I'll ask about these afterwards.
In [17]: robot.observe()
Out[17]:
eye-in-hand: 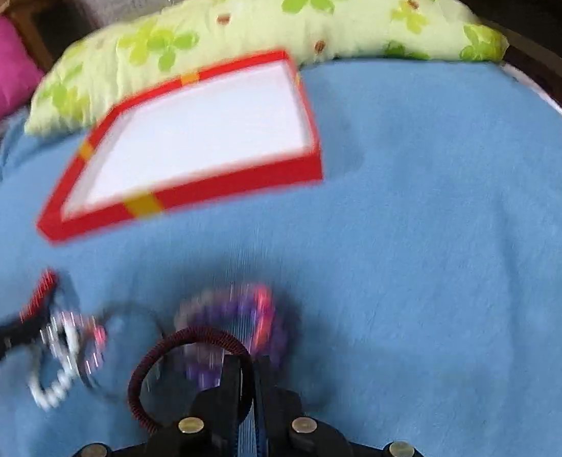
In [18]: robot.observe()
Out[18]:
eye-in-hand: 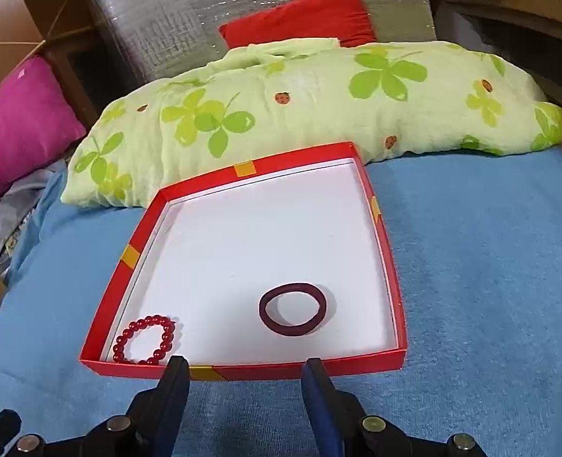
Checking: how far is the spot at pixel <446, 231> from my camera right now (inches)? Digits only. 10.6
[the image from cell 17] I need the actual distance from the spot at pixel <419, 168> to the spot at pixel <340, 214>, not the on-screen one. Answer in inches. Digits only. 3.2
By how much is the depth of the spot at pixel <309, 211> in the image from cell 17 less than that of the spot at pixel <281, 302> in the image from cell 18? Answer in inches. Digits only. 1.4
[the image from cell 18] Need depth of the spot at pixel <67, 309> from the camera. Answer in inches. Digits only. 12.8
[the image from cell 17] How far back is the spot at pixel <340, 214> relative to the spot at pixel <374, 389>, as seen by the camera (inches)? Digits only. 2.9
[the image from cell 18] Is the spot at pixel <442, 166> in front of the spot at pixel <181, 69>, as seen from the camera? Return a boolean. true
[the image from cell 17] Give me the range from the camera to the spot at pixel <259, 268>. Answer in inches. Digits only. 7.4
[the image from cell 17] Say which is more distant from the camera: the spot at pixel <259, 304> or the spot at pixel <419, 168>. spot at pixel <419, 168>
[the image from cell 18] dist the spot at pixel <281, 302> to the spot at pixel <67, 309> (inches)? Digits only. 11.3
